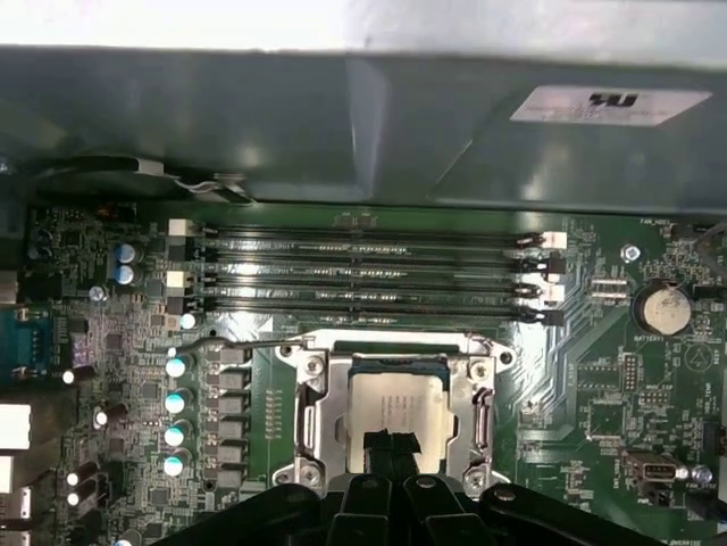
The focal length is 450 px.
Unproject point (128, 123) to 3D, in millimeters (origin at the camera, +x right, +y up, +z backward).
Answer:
(-59, 39, -112)

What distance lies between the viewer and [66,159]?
0.134 meters

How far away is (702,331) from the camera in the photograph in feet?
0.638

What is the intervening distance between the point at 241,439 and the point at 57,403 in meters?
0.076

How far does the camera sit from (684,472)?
18.3cm

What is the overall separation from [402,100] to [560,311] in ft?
0.407

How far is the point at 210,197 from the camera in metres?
0.191

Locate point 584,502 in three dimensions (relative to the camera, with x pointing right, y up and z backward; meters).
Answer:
(0.097, -0.098, -0.195)

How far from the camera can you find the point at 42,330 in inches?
7.52

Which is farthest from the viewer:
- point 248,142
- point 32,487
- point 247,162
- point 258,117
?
point 32,487

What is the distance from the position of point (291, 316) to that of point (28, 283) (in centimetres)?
10.4

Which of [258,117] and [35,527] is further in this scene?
[35,527]

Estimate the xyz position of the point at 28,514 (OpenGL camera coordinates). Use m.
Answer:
(-0.135, -0.095, -0.180)

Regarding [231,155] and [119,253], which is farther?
[119,253]

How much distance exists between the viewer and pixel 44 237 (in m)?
0.192

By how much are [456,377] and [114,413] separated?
144 mm

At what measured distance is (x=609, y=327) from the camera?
0.638ft

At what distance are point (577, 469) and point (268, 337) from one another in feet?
0.481

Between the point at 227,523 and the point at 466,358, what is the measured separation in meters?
0.120

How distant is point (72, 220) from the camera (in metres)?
0.195

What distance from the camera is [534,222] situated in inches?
7.57

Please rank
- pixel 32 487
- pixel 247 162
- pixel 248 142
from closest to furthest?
pixel 248 142
pixel 247 162
pixel 32 487
